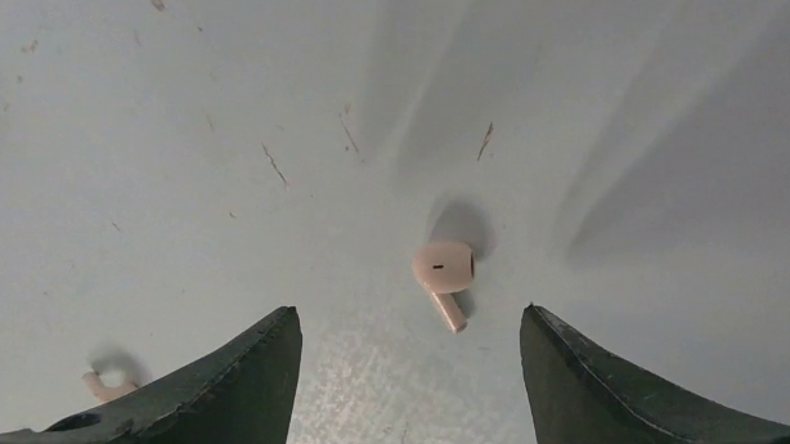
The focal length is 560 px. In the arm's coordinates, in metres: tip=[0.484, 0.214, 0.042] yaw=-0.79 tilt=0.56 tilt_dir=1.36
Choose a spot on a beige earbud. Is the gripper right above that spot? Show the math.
Beige earbud: at (443, 265)
Where the gripper would land: (434, 280)
Gap right in the picture ≈ 0.003 m
Gap up in the picture ≈ 0.006 m
Picture right, in the arm's axes = (cos(yaw), sin(yaw)) = (cos(-0.79), sin(-0.79)) = (0.704, -0.710)
Picture up, in the arm's axes = (-sin(yaw), cos(yaw)) = (0.710, 0.704)
Move = gap right × picture right + gap up × picture up = 0.003 × (0.704, -0.710) + 0.006 × (0.710, 0.704) = (0.006, 0.002) m
Goal = tip + move = (0.484, 0.214) + (0.006, 0.002) = (0.490, 0.216) m
Distance to move = √(0.006² + 0.002²) = 0.006 m
Lined up (within 0.02 m)? 0.006 < 0.02, so yes
